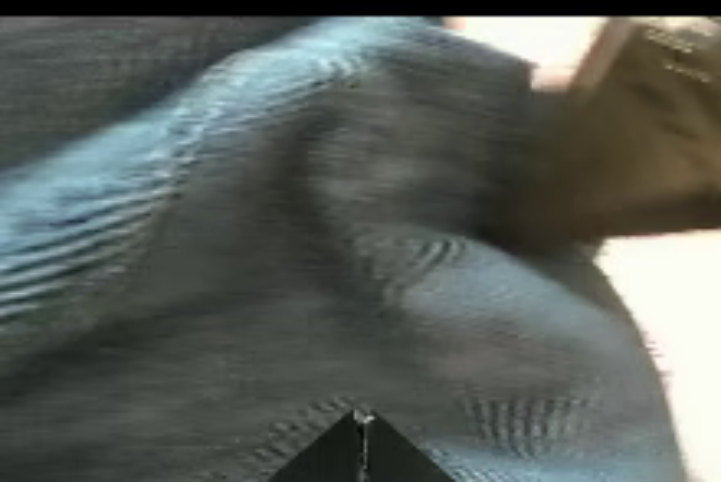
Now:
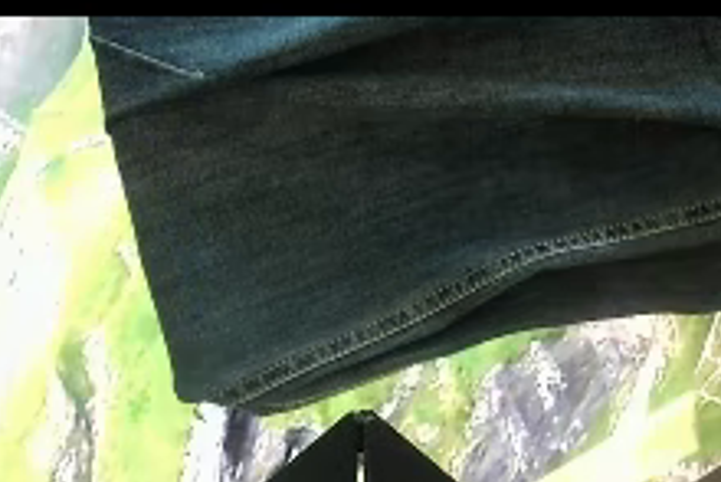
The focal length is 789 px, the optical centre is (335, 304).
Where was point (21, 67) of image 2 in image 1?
out of view
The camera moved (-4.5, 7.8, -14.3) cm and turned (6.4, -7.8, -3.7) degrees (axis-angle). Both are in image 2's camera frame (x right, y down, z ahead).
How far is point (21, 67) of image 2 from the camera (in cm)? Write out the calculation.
Match in image 1: out of view, so can't triangulate
Estimated depth ≈ 38.9 cm
